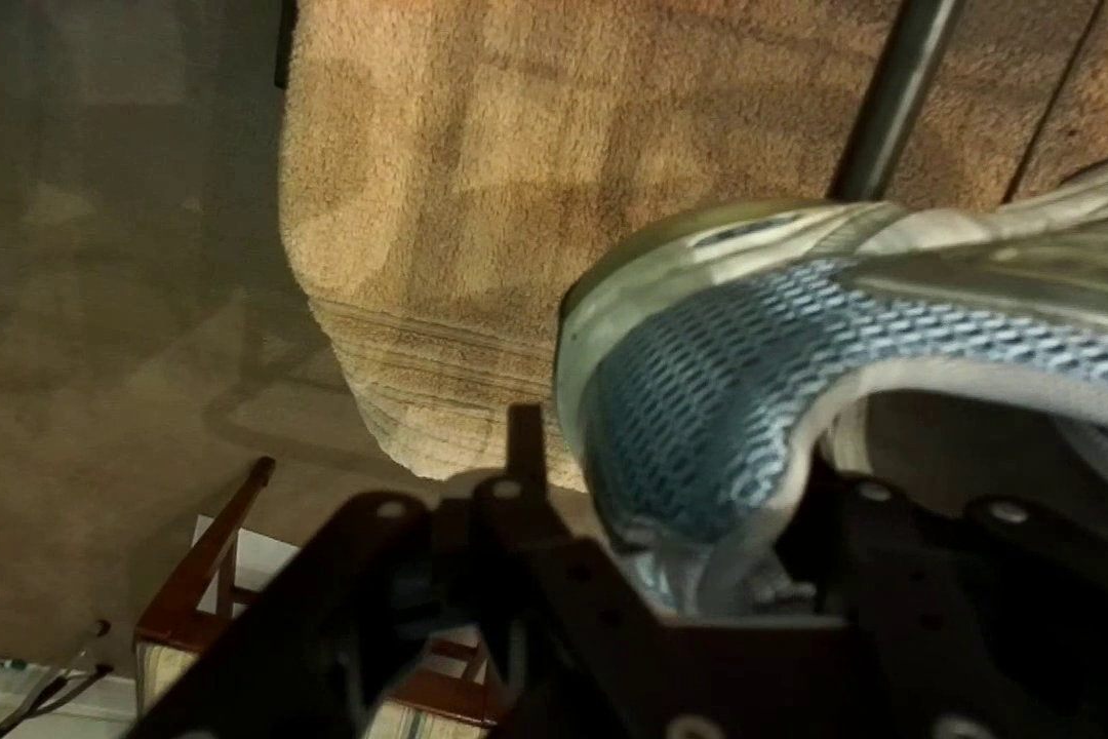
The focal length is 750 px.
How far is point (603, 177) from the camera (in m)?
0.340
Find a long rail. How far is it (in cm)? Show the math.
Location: (898, 98)
Edge pixels: (869, 86), (920, 108)
Apparent span = √((920 - 869)² + (108 - 86)²) = 56 px
Real span ≈ 1.3 cm
Depth = focal length × real span / apparent span = 750 × 1.3 / 56 = 17.4 cm
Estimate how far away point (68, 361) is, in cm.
128.7
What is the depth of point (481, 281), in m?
0.364
